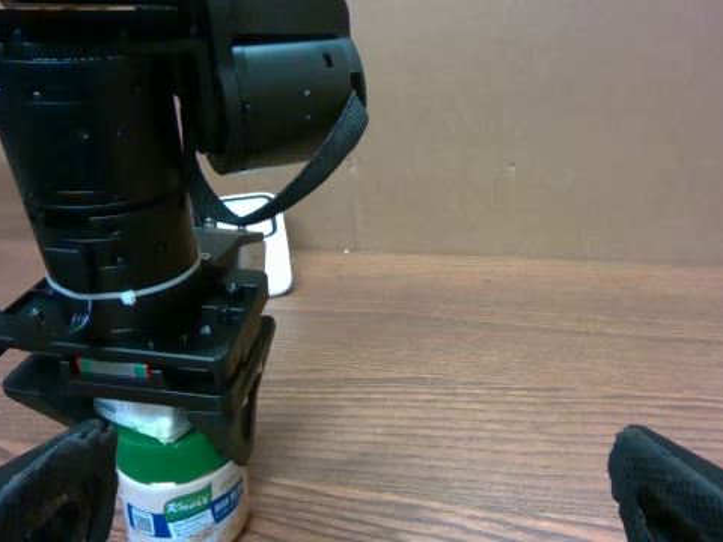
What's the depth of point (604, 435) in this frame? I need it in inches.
13.2
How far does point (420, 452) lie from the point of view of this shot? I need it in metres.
0.335
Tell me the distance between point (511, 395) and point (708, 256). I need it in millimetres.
359
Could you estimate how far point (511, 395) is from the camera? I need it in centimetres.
38.0
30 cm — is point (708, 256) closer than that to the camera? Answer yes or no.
No.
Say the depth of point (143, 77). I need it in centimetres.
16.0
